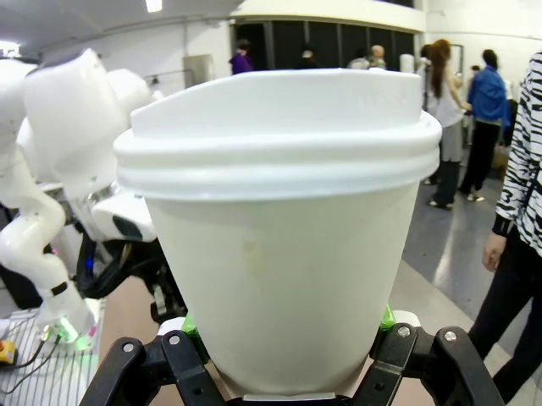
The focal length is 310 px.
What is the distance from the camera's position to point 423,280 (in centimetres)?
196.1

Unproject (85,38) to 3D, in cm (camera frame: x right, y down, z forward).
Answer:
(-366.5, -338.0, 459.7)

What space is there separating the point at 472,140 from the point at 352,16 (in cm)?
431.8

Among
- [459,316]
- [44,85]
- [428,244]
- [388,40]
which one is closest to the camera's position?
[44,85]

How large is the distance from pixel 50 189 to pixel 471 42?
670.9cm

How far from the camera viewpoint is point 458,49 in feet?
15.607

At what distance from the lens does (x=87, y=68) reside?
212 millimetres

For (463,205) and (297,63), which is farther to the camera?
(297,63)

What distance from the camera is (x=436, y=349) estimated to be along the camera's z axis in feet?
0.273

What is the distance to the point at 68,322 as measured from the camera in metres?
0.701

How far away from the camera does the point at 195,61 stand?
5.532m

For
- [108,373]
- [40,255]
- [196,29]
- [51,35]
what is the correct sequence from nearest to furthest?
[108,373]
[40,255]
[51,35]
[196,29]

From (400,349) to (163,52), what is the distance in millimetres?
6476

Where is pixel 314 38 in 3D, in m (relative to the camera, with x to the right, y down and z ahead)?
(0.901, -3.556, 5.663)

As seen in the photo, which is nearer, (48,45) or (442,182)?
(442,182)

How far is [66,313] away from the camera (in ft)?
2.291

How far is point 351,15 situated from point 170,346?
704.9 centimetres

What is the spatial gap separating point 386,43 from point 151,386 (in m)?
7.540

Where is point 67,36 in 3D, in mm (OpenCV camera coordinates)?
(-3690, -3137, 4048)

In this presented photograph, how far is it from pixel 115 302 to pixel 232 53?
6.072 m

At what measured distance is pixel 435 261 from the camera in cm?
213.8

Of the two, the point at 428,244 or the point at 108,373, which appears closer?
the point at 108,373

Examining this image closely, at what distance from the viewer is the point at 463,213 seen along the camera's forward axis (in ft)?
9.065
